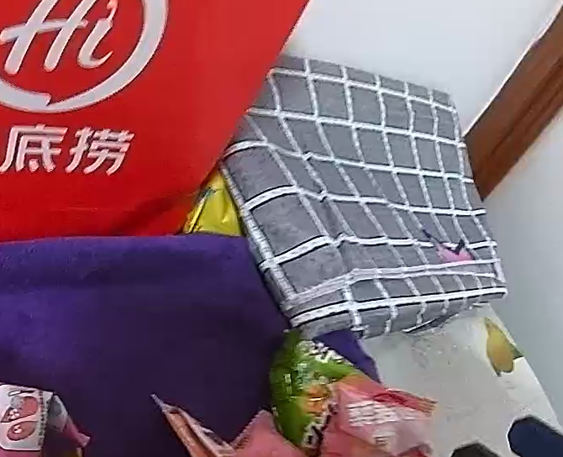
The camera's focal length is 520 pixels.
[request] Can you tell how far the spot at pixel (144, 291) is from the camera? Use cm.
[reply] ~29.1 centimeters.
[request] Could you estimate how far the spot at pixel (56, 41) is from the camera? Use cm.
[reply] ~18.0 centimeters.
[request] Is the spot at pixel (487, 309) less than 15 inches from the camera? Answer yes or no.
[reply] No.
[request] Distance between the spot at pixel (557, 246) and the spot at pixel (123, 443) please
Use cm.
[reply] ~59.0 centimeters.
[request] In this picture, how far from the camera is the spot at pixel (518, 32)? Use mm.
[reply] ~545 millimeters.
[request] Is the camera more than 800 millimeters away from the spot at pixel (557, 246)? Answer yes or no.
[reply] No.
